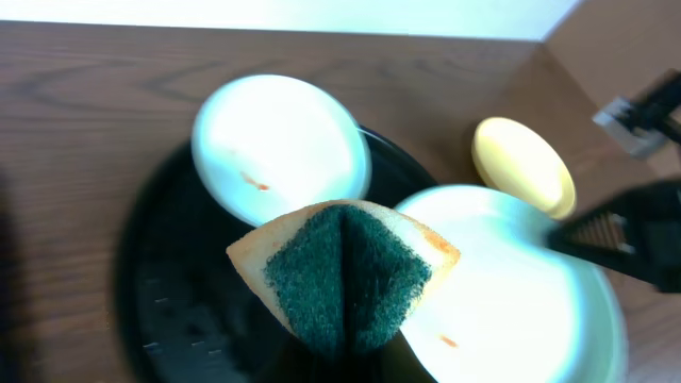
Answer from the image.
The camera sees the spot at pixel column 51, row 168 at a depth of 31.0cm.
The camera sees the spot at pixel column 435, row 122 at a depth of 54.2cm.
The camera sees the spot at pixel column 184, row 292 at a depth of 29.2cm.
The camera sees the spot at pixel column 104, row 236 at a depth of 29.6cm.
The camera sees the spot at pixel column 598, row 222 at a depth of 26.0cm.
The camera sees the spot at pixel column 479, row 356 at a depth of 26.1cm.
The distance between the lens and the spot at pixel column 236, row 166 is 35.6cm.
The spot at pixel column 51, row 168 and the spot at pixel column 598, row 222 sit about 46.3cm from each other.
